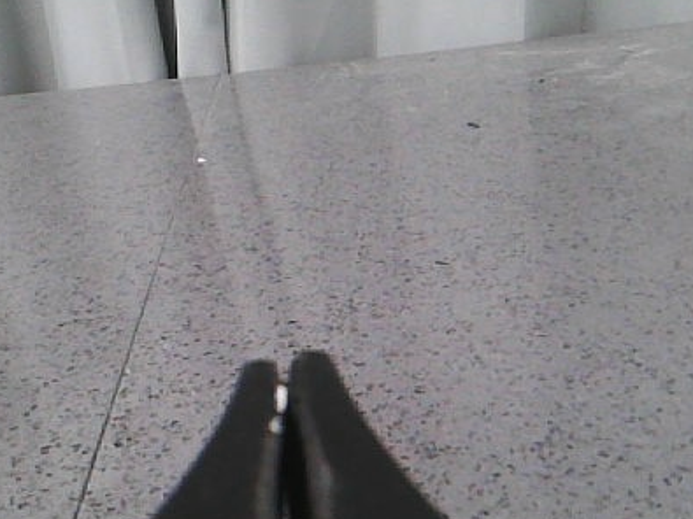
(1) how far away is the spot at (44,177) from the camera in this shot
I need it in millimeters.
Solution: ~497 millimeters
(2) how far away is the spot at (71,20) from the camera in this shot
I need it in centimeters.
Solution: ~66.4 centimeters
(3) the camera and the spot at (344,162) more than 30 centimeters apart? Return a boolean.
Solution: true
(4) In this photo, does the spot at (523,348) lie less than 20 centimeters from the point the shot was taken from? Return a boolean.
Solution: false
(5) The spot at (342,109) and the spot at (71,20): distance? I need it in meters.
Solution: ~0.257 meters
